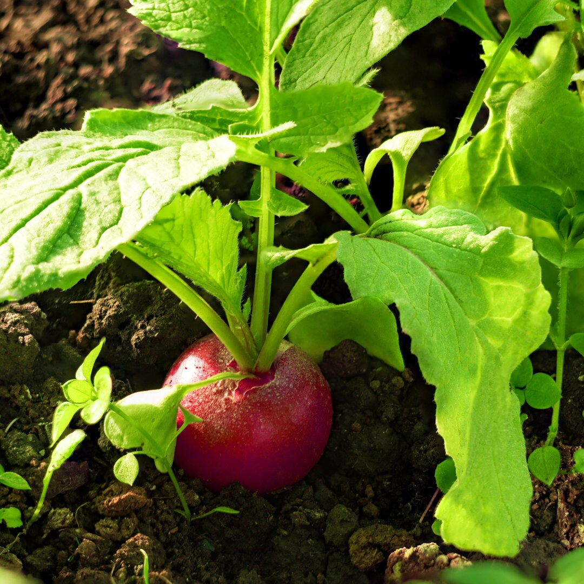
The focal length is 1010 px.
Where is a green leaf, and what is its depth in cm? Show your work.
Location: (464, 352)
Endpoints: (431, 210), (510, 553)
Size in the image = √((510 - 431)² + (553 - 210)²) = 352 px
Real size ≈ 6.5 cm
Distance = focal length × real size / size in the image = 1010 × 6.5 / 352 = 18.7 cm
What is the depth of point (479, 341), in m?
0.188
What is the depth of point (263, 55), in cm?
20.3
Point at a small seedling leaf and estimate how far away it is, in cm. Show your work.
Location: (534, 201)
Endpoints: (498, 189), (561, 211)
Size in the image = √((561 - 498)² + (211 - 189)²) = 67 px
Real size ≈ 1.4 cm
Distance = focal length × real size / size in the image = 1010 × 1.4 / 67 = 21.1 cm
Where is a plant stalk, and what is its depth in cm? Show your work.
Location: (559, 350)
Endpoints: (550, 444), (564, 267)
Size in the image = √((564 - 550)² + (444 - 267)²) = 178 px
Real size ≈ 3.8 cm
Distance = focal length × real size / size in the image = 1010 × 3.8 / 178 = 21.6 cm
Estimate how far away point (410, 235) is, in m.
0.197
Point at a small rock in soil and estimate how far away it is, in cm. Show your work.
Location: (375, 545)
Endpoints: (350, 555), (407, 531)
Size in the image = √((407 - 350)² + (555 - 531)²) = 62 px
Real size ≈ 1.2 cm
Distance = focal length × real size / size in the image = 1010 × 1.2 / 62 = 19.5 cm
